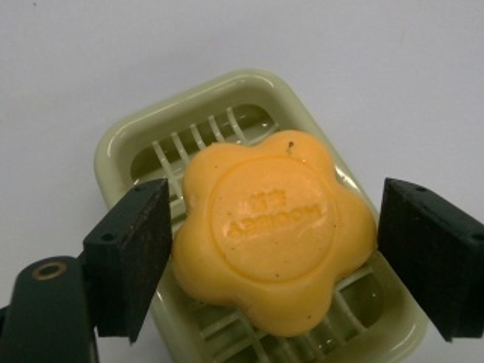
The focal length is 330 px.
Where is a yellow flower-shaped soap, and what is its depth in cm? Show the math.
Position in the image: (277, 235)
Opposite edges: (183, 183), (358, 267)
Size in the image = √((358 - 183)² + (267 - 183)²) = 194 px
Real size ≈ 5.2 cm
Depth = focal length × real size / size in the image = 330 × 5.2 / 194 = 8.8 cm
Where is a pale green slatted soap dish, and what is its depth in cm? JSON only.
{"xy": [244, 106], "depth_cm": 14.4}
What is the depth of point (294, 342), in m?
0.12
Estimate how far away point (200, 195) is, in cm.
9.4
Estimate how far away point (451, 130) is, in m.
0.17
